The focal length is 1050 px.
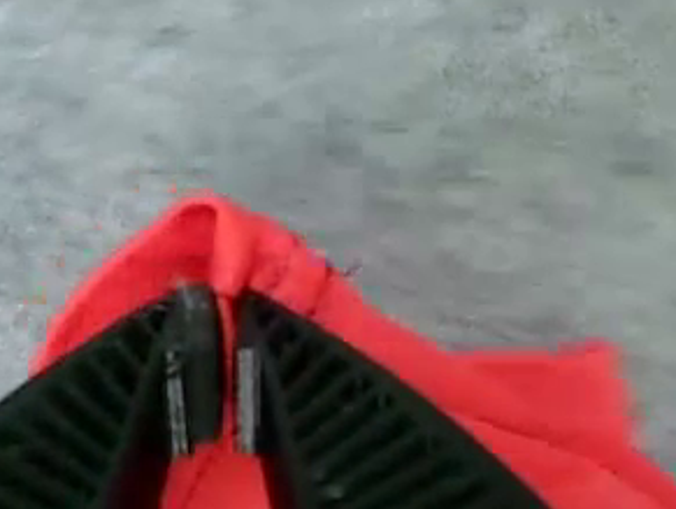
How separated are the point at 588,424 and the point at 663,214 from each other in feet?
0.127

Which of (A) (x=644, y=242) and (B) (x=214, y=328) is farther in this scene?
(A) (x=644, y=242)

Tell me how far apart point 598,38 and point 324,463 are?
0.356 feet

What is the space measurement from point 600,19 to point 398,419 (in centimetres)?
10.0

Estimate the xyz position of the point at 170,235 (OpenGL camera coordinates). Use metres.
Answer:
(-0.025, 0.003, -0.156)

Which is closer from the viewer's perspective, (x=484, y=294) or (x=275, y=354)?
(x=275, y=354)

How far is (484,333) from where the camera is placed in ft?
0.585

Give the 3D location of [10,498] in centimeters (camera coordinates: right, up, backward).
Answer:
(-2.9, -2.1, -9.4)

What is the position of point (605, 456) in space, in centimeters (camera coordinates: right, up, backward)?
(4.3, -3.2, -17.9)

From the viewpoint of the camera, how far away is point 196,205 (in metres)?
0.156

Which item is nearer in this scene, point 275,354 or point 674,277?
point 275,354

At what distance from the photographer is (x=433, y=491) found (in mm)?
97

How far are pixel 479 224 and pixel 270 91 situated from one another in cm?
4.1

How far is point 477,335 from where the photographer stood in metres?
0.178

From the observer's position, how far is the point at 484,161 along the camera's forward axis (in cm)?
17.7

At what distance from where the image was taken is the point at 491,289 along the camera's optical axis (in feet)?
0.585

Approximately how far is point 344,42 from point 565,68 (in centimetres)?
3.9

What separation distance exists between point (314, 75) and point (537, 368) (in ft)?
0.195

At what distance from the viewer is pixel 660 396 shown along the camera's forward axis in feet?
0.627

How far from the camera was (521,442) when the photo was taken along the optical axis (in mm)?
174

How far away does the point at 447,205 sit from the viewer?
0.175 metres
